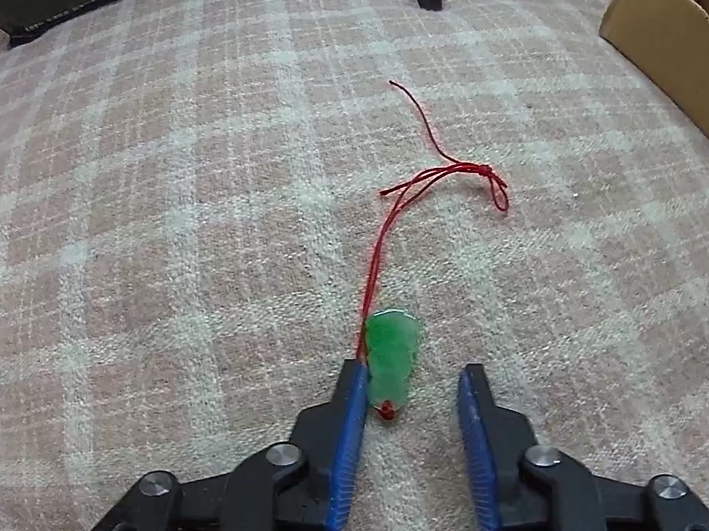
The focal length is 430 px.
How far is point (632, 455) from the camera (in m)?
0.118
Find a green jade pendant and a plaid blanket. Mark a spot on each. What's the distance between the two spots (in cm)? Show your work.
Green jade pendant: pixel (394, 334), depth ≈ 12.7 cm
Plaid blanket: pixel (118, 226), depth ≈ 13.0 cm
Offset in the image plane ≈ 10.8 cm
Depth offset = 13.0 − 12.7 = 0.3 cm
Straight-line distance = √(offset in the image plane² + depth offset²) = √(10.8² + 0.3²) = 10.8 cm
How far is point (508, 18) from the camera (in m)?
0.212
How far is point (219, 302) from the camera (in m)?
0.124
